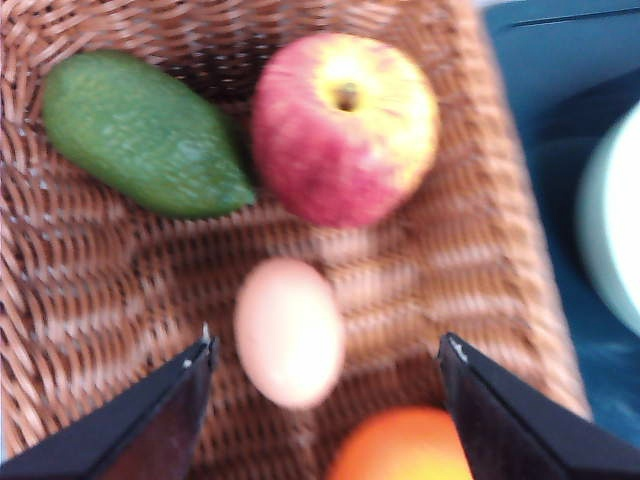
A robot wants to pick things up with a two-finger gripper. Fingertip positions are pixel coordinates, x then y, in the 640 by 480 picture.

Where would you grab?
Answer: [[213, 327], [360, 329]]

